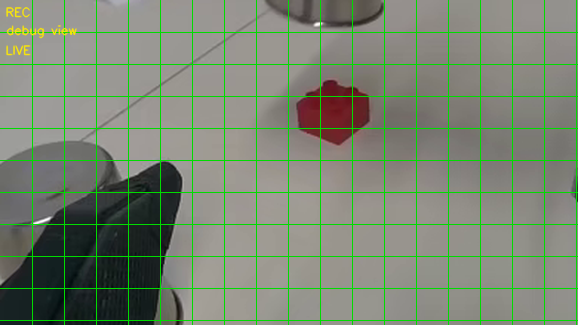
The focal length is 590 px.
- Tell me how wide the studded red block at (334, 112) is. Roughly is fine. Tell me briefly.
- Looks like 42mm.
